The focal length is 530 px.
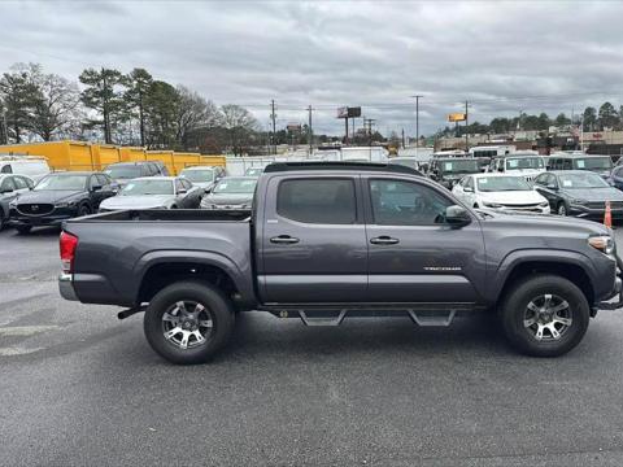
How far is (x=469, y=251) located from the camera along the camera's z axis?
4656 millimetres

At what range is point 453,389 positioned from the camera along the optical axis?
4.20 m

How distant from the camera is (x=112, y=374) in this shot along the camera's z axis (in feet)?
15.9

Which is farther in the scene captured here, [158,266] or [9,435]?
[158,266]

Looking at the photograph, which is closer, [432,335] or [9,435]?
[9,435]

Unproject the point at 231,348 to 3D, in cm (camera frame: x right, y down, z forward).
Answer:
(-79, 115, 535)

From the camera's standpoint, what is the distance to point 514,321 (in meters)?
4.72

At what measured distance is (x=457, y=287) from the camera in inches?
184

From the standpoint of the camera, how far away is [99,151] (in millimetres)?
30085

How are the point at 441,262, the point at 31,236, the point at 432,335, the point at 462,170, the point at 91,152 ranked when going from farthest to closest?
the point at 91,152 → the point at 462,170 → the point at 31,236 → the point at 432,335 → the point at 441,262

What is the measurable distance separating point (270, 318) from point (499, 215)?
2.90 m

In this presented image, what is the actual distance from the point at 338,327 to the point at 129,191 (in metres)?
11.0

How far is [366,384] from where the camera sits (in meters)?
4.37

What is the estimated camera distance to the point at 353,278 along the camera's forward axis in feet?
15.5

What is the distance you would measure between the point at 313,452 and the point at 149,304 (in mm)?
2260

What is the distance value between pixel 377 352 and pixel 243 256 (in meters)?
1.60

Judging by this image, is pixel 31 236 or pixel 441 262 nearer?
pixel 441 262

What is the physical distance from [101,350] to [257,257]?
2.01 meters

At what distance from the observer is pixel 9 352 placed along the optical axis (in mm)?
5535

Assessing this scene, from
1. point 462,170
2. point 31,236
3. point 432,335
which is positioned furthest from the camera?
point 462,170

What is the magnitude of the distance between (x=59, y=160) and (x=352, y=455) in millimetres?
27155

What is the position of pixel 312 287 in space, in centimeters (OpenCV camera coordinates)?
(1, 48, 473)

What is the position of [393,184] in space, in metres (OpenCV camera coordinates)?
(0.78, -0.46, 4.89)
